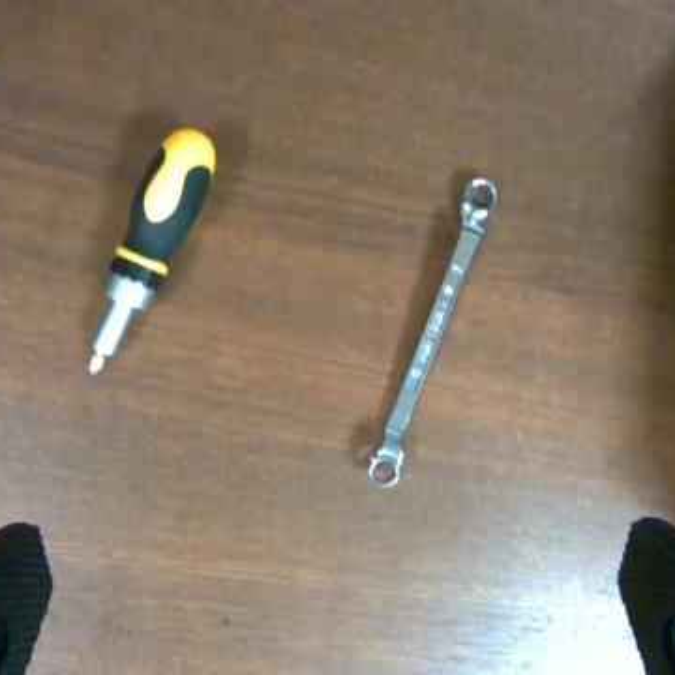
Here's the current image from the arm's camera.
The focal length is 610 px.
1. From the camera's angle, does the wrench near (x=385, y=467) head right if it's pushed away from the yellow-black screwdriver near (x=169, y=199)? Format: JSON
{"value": "yes"}
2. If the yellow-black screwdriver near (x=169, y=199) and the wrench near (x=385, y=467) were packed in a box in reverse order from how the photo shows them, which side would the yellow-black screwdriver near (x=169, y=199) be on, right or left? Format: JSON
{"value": "right"}
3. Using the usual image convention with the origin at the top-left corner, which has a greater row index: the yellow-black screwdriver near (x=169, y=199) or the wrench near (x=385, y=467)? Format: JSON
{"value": "the wrench"}
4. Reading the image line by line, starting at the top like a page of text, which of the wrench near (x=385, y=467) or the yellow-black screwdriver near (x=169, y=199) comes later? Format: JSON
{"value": "the wrench"}
